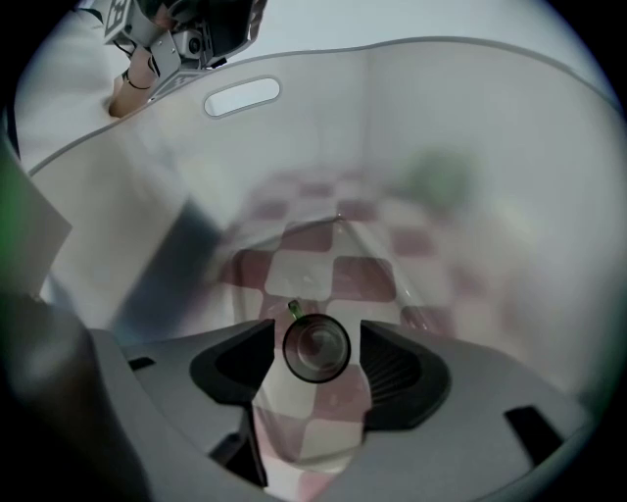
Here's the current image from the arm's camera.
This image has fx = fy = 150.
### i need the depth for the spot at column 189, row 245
Somewhere near 19.1 cm.

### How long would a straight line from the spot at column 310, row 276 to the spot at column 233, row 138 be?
It comes to 19.4 cm.

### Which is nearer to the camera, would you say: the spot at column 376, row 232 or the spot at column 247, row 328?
That would be the spot at column 247, row 328.

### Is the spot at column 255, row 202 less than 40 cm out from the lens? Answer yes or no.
Yes.

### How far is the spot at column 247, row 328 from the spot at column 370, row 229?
Looks like 21.0 cm.

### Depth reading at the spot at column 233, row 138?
I'd estimate 13.2 cm.

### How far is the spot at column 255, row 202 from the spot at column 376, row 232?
The distance is about 19.1 cm.

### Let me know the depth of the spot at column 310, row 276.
Roughly 19.6 cm from the viewpoint.

